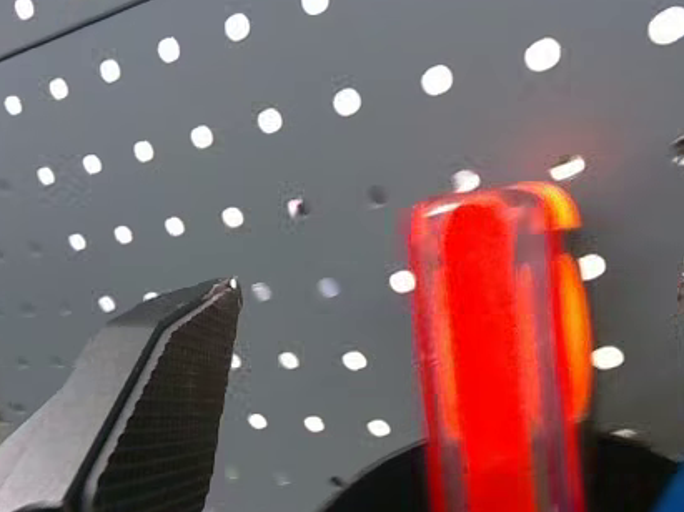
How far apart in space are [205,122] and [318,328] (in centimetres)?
6.9

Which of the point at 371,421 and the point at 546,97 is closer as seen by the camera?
the point at 546,97

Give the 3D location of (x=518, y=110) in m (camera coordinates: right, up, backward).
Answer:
(0.040, 0.033, -0.145)

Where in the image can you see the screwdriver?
[496, 419]

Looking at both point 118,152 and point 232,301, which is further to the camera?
point 118,152

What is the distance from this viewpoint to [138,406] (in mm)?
70

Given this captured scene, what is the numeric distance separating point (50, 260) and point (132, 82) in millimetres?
87

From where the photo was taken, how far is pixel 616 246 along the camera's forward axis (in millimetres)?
144

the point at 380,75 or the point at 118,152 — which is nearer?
the point at 380,75

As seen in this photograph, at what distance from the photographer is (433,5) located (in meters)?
0.15

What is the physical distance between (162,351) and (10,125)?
0.19 m

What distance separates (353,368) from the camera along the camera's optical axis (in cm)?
19.6

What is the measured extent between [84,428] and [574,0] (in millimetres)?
118

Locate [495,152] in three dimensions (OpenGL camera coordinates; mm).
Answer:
(36, 24, -152)

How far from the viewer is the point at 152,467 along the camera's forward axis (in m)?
0.07

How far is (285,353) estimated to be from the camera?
0.21m

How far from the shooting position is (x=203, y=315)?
0.09 metres

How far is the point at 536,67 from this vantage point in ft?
0.46
